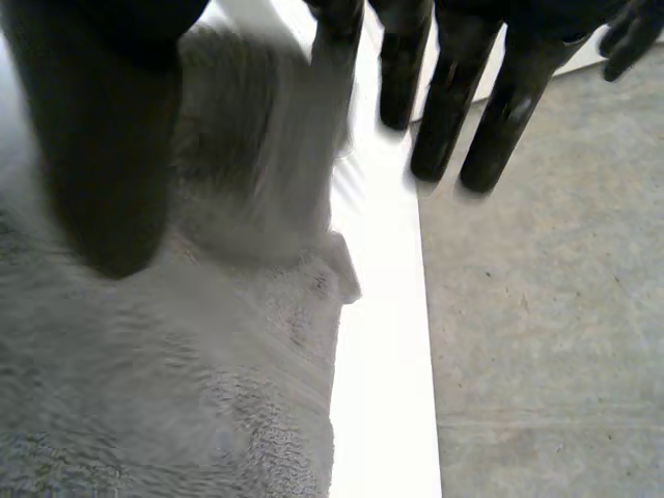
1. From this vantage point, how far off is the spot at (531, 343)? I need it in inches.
The camera is 22.0 inches from the spot at (531, 343).
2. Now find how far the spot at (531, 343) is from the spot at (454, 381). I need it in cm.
Roughly 11.7 centimeters in a straight line.
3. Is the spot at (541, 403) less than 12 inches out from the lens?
no
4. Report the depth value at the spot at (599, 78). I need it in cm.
The camera is 69.6 centimeters from the spot at (599, 78).
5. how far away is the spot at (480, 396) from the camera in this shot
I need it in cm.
55.9 centimeters, roughly.
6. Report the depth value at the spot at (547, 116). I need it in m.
The depth is 0.710 meters.
